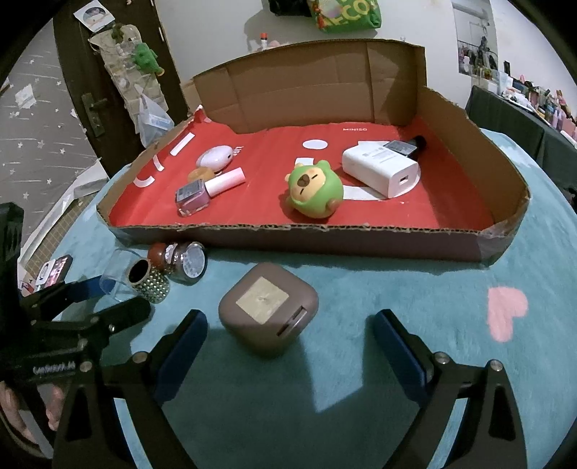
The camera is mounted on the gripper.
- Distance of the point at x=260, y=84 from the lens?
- That's 268 mm.
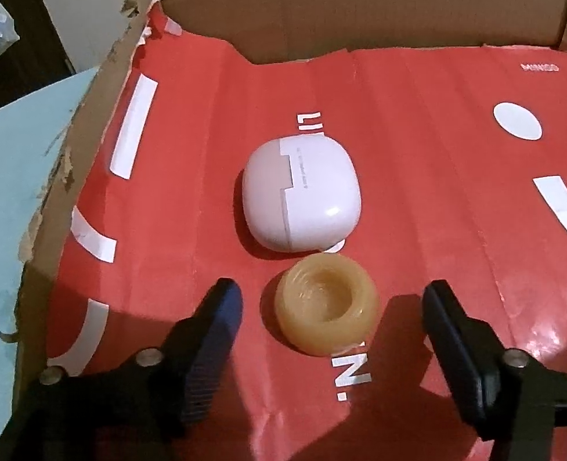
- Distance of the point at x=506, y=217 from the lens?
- That's 135 mm.
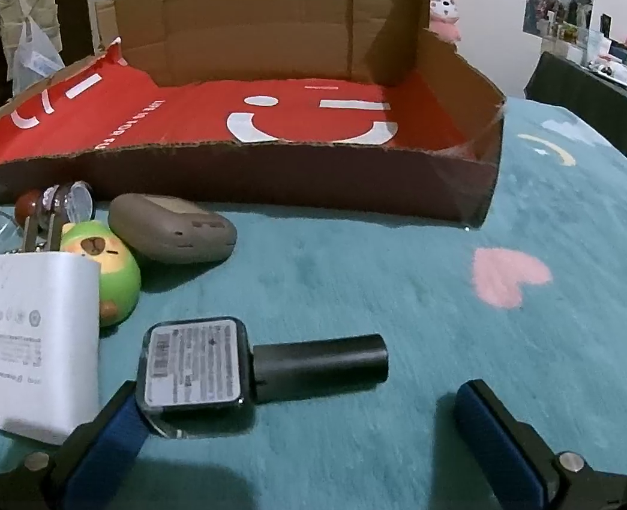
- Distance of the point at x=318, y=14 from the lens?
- That's 331 mm.
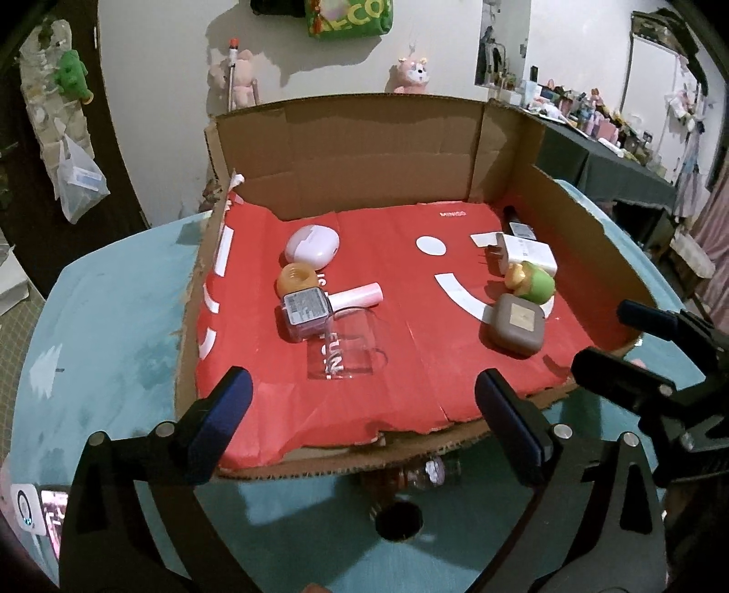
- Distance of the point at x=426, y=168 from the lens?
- That's 297 mm.
